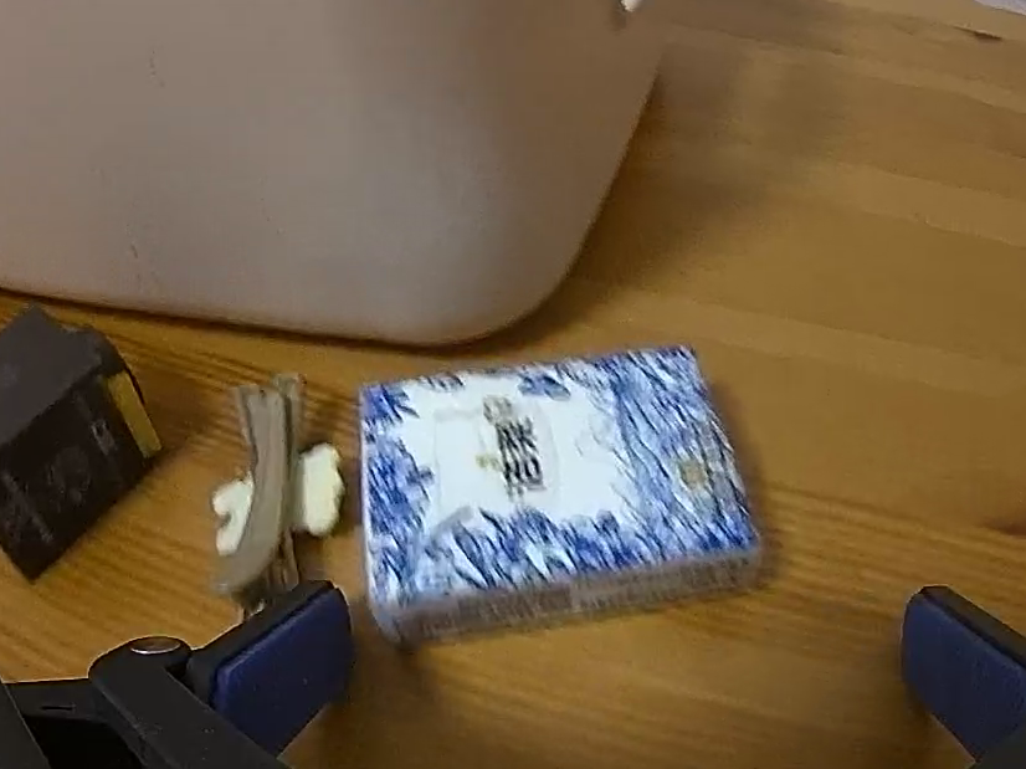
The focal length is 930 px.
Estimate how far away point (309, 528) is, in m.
0.165
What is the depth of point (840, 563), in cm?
16.9
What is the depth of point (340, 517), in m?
0.171
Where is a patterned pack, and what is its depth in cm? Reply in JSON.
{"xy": [555, 493], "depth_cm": 15.0}
